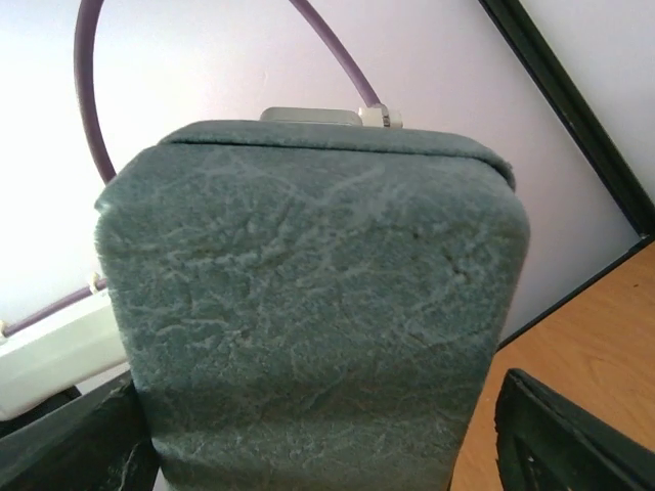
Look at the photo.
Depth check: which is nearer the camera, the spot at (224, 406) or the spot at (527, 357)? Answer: The spot at (224, 406)
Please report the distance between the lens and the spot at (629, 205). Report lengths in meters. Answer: About 0.596 meters
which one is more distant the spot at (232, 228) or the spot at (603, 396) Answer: The spot at (603, 396)
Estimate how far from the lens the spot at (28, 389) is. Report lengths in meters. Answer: About 0.287 meters
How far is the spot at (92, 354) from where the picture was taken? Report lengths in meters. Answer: About 0.279 meters
